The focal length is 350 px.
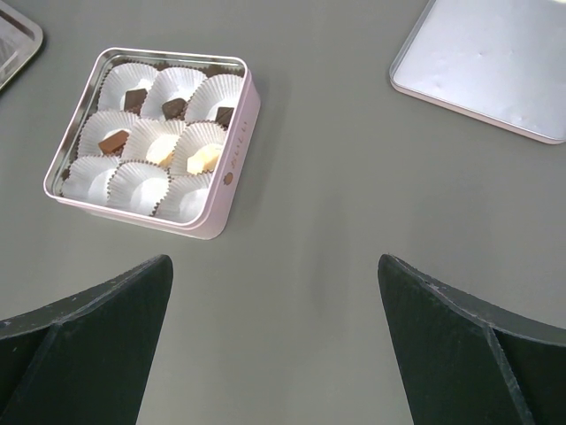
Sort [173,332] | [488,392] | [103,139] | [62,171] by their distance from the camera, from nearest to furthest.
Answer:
[488,392]
[173,332]
[62,171]
[103,139]

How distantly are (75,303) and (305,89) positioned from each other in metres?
0.35

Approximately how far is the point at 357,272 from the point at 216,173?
0.16 m

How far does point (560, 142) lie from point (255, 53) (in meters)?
0.33

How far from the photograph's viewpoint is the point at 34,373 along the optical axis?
66 mm

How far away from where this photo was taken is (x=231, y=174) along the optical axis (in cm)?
34.8

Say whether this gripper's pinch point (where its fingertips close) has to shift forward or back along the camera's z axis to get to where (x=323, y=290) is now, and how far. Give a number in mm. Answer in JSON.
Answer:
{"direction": "forward", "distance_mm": 171}

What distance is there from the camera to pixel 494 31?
0.36m

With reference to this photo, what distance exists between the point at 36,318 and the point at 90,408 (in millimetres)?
26

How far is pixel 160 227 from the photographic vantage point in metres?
0.34

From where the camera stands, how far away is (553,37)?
34.9 cm

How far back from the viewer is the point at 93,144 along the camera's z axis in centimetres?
38.0

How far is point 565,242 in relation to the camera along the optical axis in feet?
0.97

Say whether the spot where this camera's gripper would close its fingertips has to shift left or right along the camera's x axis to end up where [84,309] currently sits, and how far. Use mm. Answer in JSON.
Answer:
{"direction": "left", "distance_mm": 46}

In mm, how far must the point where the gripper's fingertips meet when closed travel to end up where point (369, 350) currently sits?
194

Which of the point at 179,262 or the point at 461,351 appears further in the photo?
the point at 179,262

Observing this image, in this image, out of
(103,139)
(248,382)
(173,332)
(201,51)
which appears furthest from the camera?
(201,51)

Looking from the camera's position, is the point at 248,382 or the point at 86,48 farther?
the point at 86,48

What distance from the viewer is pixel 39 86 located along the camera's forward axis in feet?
1.52

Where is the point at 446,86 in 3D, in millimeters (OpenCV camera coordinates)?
(168, -133, 354)

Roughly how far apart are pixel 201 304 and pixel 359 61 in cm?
31.0

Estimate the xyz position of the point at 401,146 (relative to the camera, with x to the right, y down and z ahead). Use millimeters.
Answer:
(119, -69, 347)

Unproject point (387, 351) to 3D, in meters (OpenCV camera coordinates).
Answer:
(0.090, 0.116, 0.296)

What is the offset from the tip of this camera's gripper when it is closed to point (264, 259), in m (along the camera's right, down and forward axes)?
(-0.014, 0.023, 0.190)

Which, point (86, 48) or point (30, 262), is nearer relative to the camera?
point (30, 262)

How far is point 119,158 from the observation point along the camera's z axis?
36.8 centimetres

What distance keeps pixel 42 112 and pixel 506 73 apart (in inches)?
21.73
